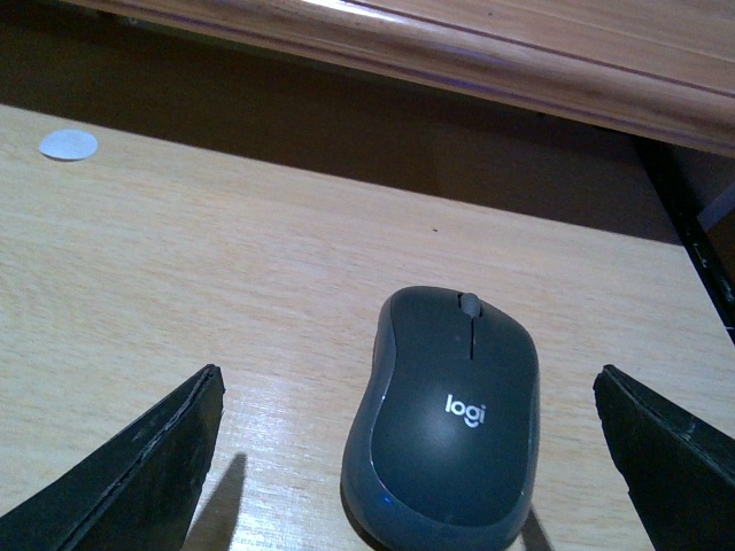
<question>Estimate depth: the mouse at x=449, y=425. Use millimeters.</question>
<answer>Around 123 mm.</answer>
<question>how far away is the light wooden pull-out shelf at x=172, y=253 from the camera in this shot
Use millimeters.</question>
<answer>The camera is 188 mm from the light wooden pull-out shelf at x=172, y=253.</answer>
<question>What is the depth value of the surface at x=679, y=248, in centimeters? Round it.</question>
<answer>Approximately 25 cm.</answer>
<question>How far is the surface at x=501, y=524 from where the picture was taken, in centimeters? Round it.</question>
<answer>It's about 12 cm away.</answer>
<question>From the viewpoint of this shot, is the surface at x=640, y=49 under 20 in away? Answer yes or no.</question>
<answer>yes</answer>
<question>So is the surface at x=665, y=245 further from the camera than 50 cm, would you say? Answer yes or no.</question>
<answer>no</answer>
